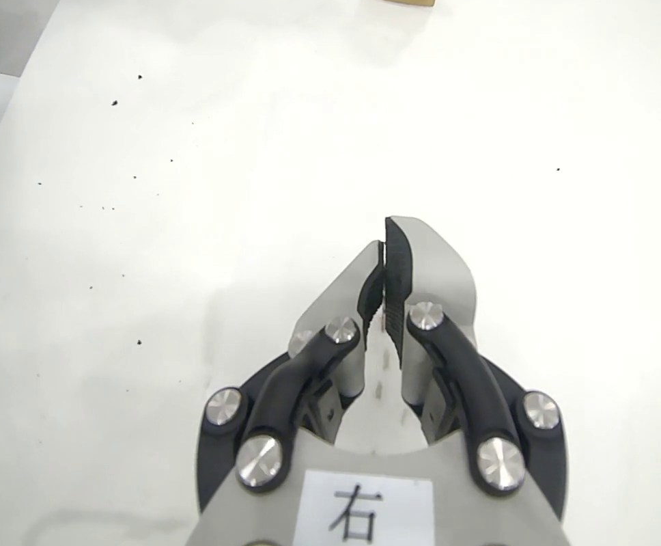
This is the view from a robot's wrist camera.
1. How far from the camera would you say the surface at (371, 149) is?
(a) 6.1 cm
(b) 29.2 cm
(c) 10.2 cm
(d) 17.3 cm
(d) 17.3 cm
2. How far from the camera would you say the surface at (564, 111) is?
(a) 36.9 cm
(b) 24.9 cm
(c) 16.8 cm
(c) 16.8 cm
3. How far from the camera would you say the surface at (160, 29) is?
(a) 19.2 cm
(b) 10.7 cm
(a) 19.2 cm
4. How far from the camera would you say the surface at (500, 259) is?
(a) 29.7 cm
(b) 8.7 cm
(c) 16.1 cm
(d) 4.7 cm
(c) 16.1 cm
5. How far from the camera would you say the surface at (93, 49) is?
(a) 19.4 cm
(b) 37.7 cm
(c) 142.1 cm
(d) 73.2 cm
(a) 19.4 cm
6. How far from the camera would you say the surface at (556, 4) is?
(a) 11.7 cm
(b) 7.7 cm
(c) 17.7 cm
(c) 17.7 cm
